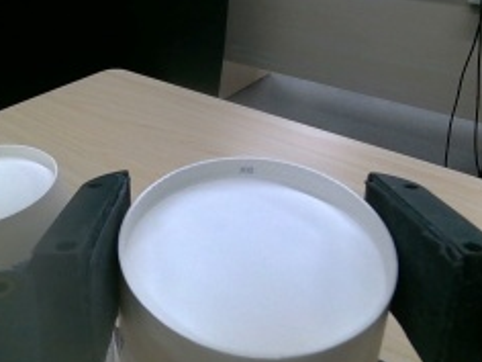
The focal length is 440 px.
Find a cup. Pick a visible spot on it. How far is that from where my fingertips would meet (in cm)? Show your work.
Where the fingertips would meet: at (242, 211), depth ≈ 11.2 cm
Cup: at (258, 246), depth ≈ 8.5 cm
Forward = object depth − fingertip depth = 8.5 − 11.2 = -2.7 cm
Right of the fingertips ≈ 0.1 cm
Down from the fingertips ≈ 0.5 cm
Total distance = √(forward² + right² + down²) = √((-2.7)² + 0.1² + 0.5²) = 2.7 cm
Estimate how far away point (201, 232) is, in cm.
8.7
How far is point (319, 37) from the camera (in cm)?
153.3
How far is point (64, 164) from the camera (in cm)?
43.7
